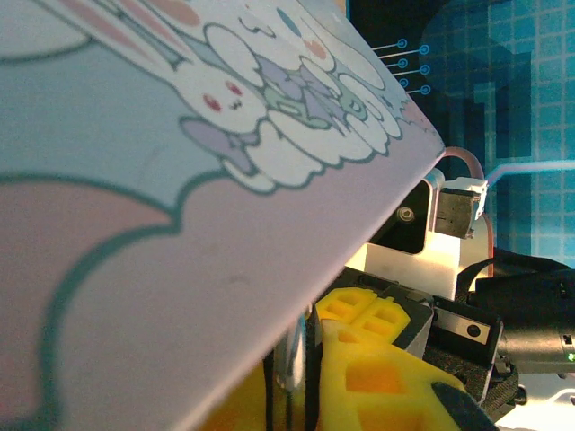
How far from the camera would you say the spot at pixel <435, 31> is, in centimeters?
Somewhere near 62.9 centimeters.
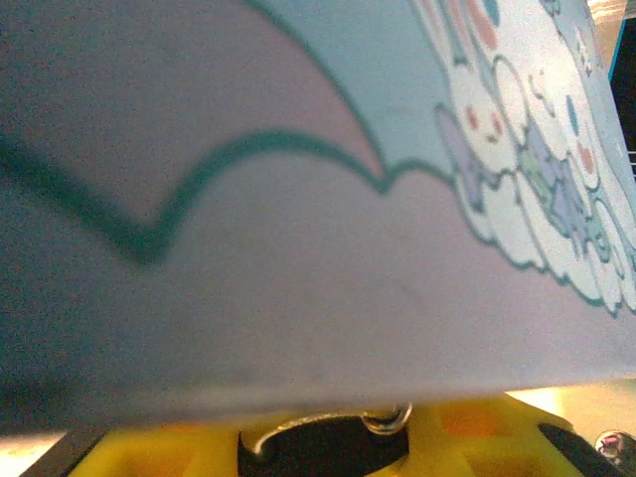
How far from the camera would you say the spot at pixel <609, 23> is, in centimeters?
Somewhere near 52.9 centimeters.
